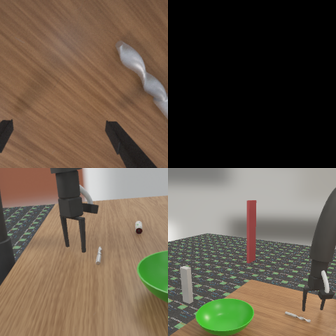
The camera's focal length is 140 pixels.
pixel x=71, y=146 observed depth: 116 mm
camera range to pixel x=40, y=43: 85 mm
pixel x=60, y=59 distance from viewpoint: 91 mm
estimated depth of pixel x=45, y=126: 105 mm
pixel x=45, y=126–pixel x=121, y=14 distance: 94 mm
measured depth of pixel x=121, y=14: 91 mm
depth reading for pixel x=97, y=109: 109 mm
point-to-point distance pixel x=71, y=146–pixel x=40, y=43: 87 mm
